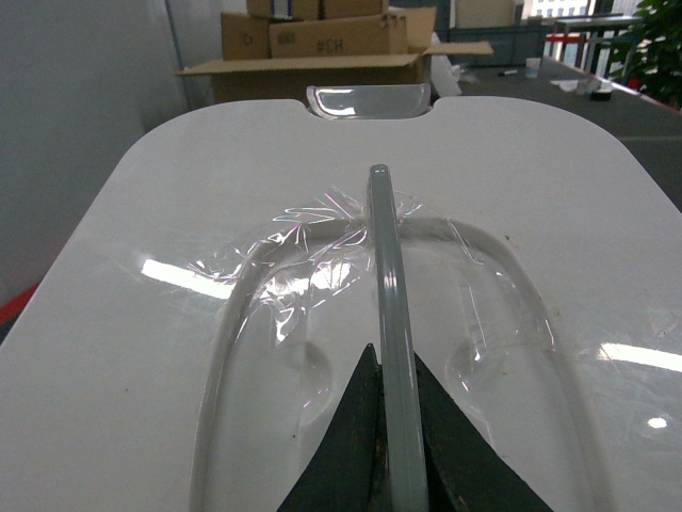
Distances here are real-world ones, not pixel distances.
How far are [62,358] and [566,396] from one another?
140 mm

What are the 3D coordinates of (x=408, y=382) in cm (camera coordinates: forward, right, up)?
(7.6, 1.1, -2.0)

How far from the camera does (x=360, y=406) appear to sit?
75 mm

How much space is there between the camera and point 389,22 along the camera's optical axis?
85.0 centimetres

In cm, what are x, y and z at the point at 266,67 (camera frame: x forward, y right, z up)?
(81.1, -15.3, 37.6)

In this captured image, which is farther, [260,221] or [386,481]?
[260,221]

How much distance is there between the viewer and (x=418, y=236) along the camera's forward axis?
6.05 inches

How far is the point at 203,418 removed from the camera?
0.110 meters

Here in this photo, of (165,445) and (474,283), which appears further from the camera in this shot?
(474,283)

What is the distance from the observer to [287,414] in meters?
0.112

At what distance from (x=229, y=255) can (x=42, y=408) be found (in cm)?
6.7

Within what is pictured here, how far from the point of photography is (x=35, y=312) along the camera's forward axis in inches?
5.39

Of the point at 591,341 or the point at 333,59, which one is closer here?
the point at 591,341

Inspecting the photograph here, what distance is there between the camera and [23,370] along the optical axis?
124 mm

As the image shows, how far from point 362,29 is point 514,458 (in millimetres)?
920

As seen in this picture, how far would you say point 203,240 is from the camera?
0.511 feet

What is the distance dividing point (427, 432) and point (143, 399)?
82 millimetres

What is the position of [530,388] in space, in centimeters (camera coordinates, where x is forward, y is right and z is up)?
(11.3, 4.8, -3.2)

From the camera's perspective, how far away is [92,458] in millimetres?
106

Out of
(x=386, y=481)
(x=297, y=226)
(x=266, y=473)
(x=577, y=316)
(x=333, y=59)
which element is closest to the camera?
(x=386, y=481)

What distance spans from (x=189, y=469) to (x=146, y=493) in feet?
0.033

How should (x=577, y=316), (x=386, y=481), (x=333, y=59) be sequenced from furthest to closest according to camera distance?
1. (x=333, y=59)
2. (x=577, y=316)
3. (x=386, y=481)
